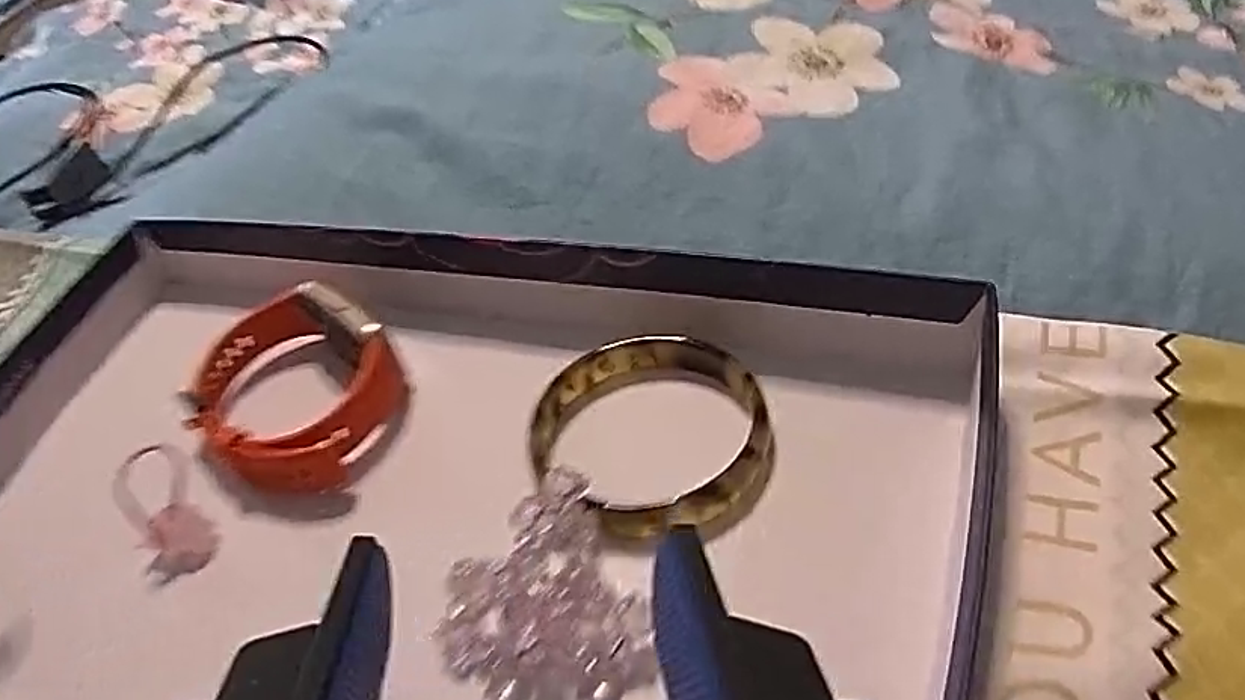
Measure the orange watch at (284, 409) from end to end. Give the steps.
Physical span ≈ 6.0 cm
Edges: (233, 475), (362, 309)
Apparent span = sqrt((362 - 233)^2 + (475 - 309)^2) = 210 px
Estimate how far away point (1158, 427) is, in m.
0.194
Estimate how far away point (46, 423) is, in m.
0.303
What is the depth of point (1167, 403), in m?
0.194
